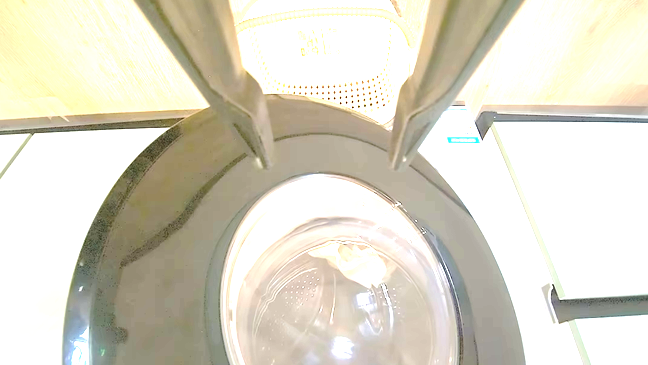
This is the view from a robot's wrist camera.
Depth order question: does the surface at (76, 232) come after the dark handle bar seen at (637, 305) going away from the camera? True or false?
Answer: True.
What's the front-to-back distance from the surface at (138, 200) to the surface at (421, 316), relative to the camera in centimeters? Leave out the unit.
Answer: 20.3
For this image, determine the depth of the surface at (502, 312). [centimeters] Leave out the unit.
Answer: 37.3
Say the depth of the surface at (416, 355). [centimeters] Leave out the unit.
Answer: 38.2
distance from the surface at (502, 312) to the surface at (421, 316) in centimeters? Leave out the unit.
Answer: 10.7
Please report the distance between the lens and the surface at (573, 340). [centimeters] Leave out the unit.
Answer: 36.7
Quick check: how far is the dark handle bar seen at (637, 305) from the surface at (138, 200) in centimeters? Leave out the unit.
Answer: 65.3
